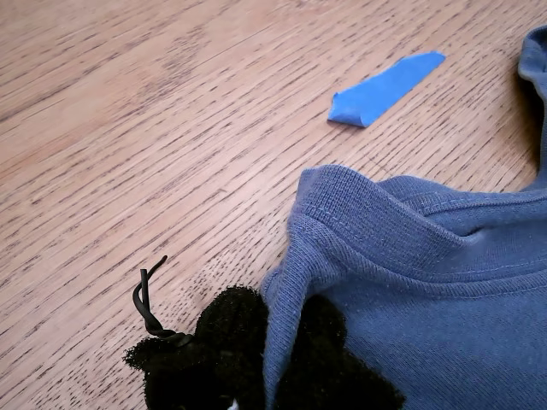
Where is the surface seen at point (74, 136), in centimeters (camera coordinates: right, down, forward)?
(-7.0, -2.3, 10.5)

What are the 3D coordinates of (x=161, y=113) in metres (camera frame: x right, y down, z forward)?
(-0.042, -0.033, 0.111)

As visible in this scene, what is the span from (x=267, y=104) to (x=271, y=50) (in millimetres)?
30

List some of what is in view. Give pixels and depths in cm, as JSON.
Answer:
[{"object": "blue tape scrap", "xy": [385, 85], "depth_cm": 11.8}]

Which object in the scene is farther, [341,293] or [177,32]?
[177,32]

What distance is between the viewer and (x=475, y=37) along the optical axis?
13.2cm

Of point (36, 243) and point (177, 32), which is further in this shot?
point (177, 32)

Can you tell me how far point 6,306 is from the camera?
0.258 ft

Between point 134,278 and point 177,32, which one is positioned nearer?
point 134,278

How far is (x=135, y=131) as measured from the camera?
4.21 inches

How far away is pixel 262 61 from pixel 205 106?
33 millimetres

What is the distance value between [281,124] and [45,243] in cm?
8.3

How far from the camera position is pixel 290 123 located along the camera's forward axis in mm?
110

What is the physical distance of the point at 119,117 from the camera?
0.109 meters

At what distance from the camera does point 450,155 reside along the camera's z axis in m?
0.104

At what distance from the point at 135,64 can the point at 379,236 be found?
11.5 centimetres

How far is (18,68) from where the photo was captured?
0.118m

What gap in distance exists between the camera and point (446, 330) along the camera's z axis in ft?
0.235
